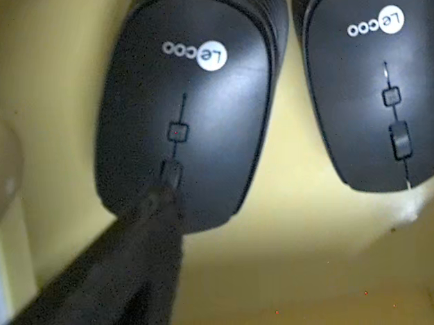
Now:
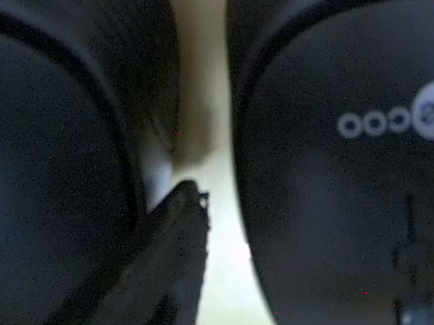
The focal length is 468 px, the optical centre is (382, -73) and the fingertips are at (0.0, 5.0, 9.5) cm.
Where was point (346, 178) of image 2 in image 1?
[348, 58]
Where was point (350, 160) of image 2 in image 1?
[356, 49]
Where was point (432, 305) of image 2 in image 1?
[408, 130]
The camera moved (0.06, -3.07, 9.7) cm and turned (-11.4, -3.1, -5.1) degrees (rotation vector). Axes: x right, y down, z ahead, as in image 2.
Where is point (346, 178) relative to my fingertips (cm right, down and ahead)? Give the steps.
Match in image 1: (348, 58)
Lens distortion: small
Corrected for the turn = (348, 58) rotated by (11.4, 3.1, 5.1) degrees = (367, -41)
Disparity in y = -41 - 178 = -219 px
Pixels from centre = -41 - (-73) = 32 px
Depth = (focal length * move down - pixels from centre * move ahead) / disparity = (468 * (-3.07) - 32 * 9.7) / (-219) = (-1436.76 - 310.4) / (-219) = -1747.16 / (-219) = 8.0 cm
Right of the camera: about -0.6 cm
Down from the camera: about 4.0 cm
Offset = (right, down, depth) - fingertips = (-0.6, 4.0, 8.0) - (0.0, 5.0, 9.5) = (-0.6, -1.0, -1.5) cm
Would the fingertips close on that exact spot? maybe
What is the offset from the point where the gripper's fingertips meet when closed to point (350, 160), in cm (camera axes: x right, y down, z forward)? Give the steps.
Match in image 1: (356, 49)
Lens distortion: small
Corrected for the turn = (356, 49) rotated by (11.4, 3.1, 5.1) degrees = (375, -48)
Disparity in y = -48 - 160 = -208 px
Pixels from centre = -48 - (-73) = 25 px
Depth = (focal length * move down - pixels from centre * move ahead) / disparity = (468 * (-3.07) - 25 * 9.7) / (-208) = (-1436.76 - 242.5) / (-208) = -1679.26 / (-208) = 8.1 cm
Right of the camera: about -0.5 cm
Down from the camera: about 3.8 cm
Offset = (right, down, depth) - fingertips = (-0.5, 3.8, 8.1) - (0.0, 5.0, 9.5) = (-0.5, -1.2, -1.4) cm
Would the fingertips close on that exact spot? maybe
